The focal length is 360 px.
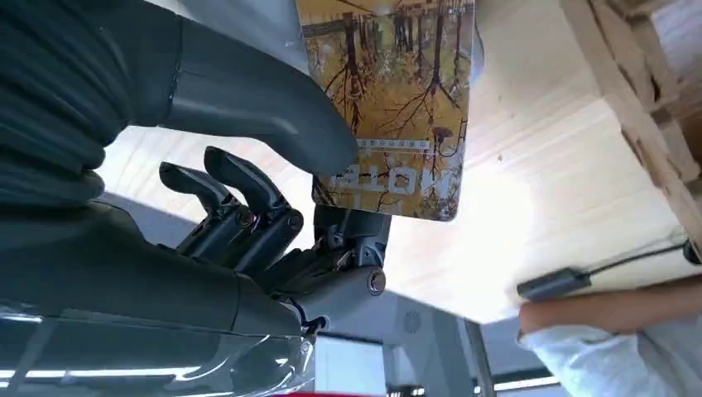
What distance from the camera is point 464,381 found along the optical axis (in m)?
1.402

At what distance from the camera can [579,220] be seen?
1.067 ft

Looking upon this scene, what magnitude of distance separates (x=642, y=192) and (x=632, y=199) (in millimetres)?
11

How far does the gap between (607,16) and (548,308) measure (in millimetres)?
508

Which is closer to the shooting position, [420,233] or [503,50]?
[503,50]

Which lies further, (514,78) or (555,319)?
(555,319)

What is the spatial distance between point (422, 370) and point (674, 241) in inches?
49.83

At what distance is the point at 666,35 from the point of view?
0.078 metres

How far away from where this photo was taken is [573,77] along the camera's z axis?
0.614 feet

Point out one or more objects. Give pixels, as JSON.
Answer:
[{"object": "card", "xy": [389, 99]}]

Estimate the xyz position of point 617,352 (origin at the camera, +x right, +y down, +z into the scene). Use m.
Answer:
(0.344, 0.197, 0.459)

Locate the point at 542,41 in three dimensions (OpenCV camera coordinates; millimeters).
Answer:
(91, -76, 169)

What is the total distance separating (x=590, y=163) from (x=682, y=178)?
6.90 inches

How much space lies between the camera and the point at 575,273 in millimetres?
424

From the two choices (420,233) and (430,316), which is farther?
(430,316)

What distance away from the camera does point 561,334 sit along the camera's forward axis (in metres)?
0.480

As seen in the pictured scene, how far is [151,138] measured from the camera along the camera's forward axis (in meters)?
0.211

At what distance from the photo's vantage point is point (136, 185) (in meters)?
0.243
